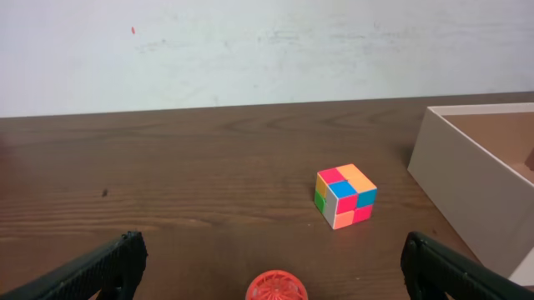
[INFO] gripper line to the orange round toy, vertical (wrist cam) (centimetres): down: 13.2
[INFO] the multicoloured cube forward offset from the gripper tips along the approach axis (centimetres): 17.2
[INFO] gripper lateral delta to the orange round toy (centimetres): right: 0.8
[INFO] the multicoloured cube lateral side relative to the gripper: right
